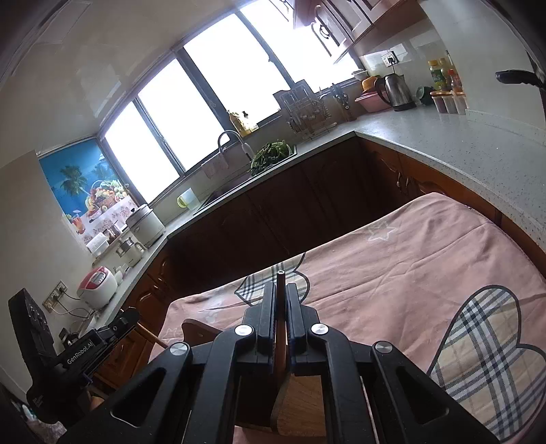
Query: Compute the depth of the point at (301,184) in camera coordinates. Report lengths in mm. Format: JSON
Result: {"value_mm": 1154}
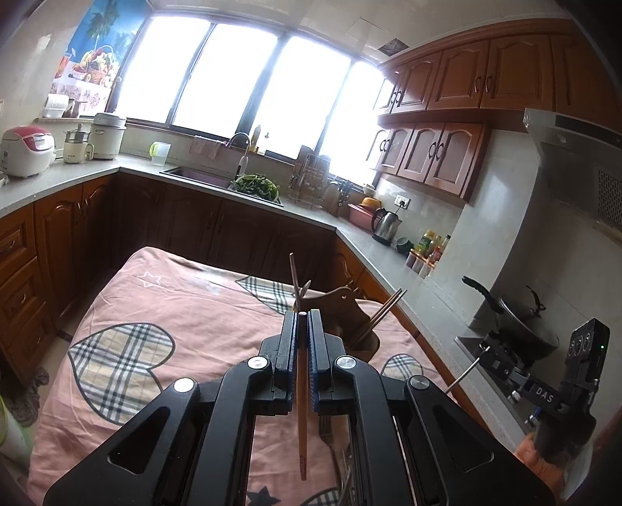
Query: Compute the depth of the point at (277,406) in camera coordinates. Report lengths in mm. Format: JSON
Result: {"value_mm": 68}
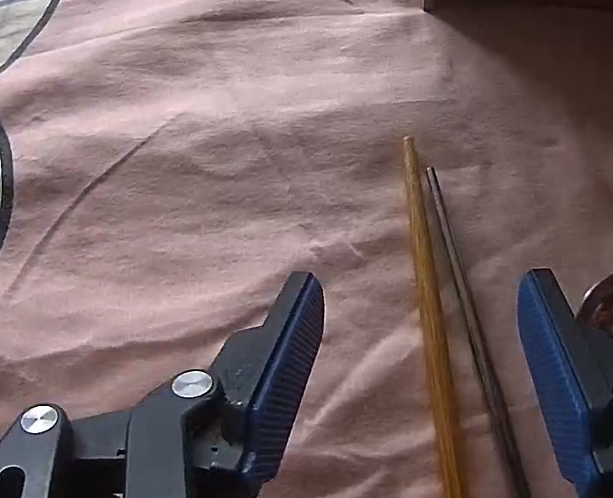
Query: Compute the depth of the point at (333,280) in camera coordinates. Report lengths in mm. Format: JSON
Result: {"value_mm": 163}
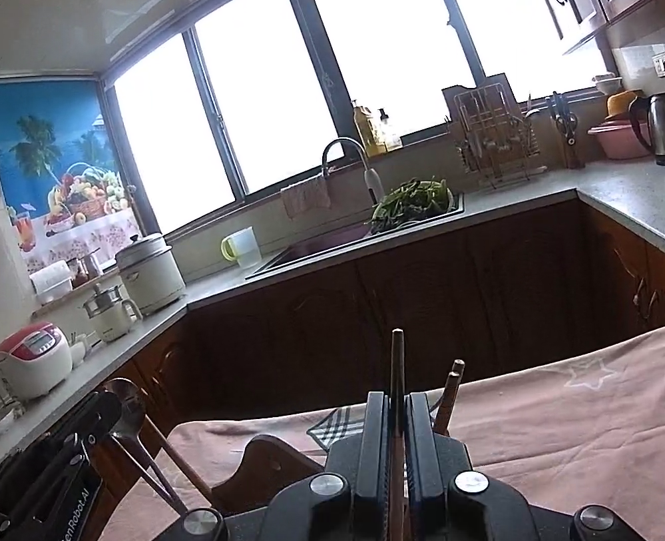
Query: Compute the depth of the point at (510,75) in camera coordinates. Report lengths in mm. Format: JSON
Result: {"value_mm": 1580}
